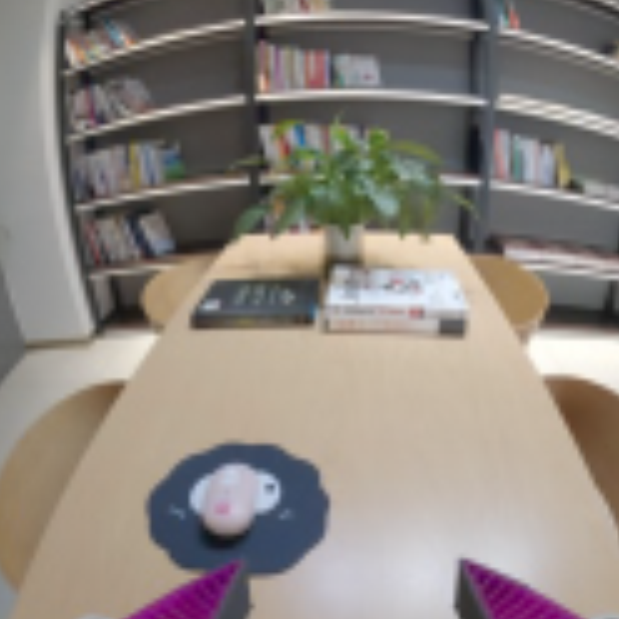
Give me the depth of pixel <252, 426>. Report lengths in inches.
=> 23.4
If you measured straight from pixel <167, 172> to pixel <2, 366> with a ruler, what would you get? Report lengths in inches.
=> 62.2
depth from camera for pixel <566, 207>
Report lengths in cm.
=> 230.1
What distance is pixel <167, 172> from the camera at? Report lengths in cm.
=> 229.8
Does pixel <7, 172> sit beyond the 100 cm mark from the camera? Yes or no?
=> yes
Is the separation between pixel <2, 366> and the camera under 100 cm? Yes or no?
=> no
